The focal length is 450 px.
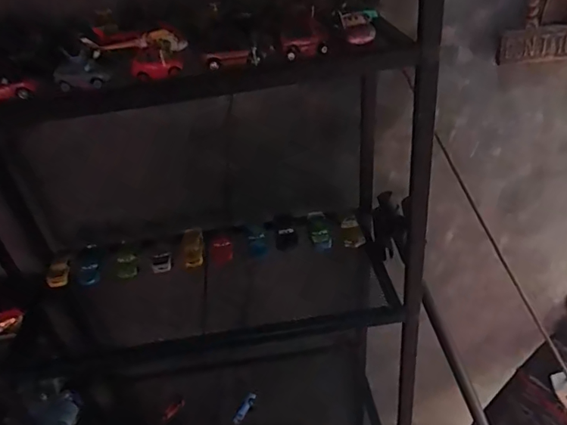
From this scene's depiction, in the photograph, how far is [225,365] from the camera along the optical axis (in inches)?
42.90

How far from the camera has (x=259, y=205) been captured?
0.785 metres

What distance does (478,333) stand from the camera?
3.669 feet

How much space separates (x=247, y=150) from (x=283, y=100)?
97 mm

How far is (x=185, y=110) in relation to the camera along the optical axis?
0.676 meters

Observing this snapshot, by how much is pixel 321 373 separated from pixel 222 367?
0.251m

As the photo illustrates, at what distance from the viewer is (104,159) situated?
759mm

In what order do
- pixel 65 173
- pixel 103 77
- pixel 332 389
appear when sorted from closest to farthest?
pixel 103 77 < pixel 65 173 < pixel 332 389

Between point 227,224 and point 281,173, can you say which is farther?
point 227,224

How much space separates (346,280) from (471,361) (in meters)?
0.476

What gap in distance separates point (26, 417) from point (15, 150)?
0.493 meters

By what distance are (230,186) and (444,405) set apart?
1040mm

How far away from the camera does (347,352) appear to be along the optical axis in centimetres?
110.3

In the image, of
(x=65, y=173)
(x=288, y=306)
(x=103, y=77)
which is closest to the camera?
(x=103, y=77)

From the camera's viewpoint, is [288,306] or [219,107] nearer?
[219,107]

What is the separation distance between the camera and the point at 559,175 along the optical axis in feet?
2.755

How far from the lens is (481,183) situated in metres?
0.841

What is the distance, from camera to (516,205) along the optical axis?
86.9 cm

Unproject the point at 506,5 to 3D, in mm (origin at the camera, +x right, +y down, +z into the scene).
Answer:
(314, -293, 650)

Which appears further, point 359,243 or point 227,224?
point 227,224

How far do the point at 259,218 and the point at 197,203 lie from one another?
11.3cm

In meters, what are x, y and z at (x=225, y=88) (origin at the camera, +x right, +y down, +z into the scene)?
(-0.057, -0.124, 0.450)

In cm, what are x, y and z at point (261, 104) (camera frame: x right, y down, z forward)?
(-3.4, -16.6, 69.9)
